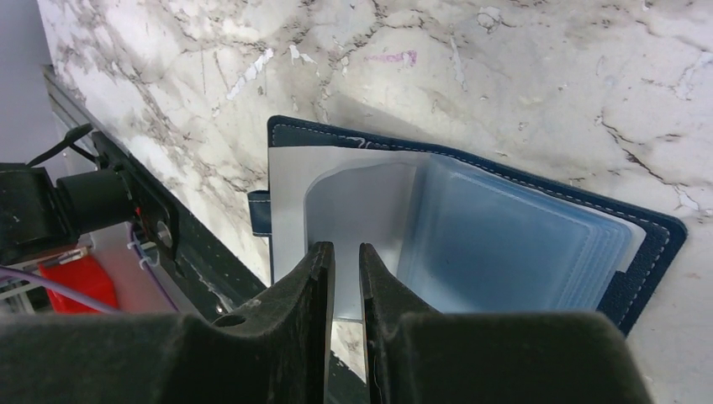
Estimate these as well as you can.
> please estimate depth for the spot at [583, 188]
In inches, please. Just the number.
4.7
> What depth does the camera see the spot at [467, 63] at, in inches? Just the number.
5.1
> Looking at this photo, what's the depth of the spot at [303, 333], in inches? Just the number.
3.0
> From the camera, how far is the spot at [608, 146], in inches? Just the number.
4.3
> Measure how far the spot at [583, 188] and the spot at [673, 332] are from each other. In inches, please. Just the number.
2.1
> i need the depth for the spot at [673, 332]
In inches, please. Just the number.
4.5
> Estimate how far from the lens the spot at [240, 146] is. In inches, please. Just the number.
9.6
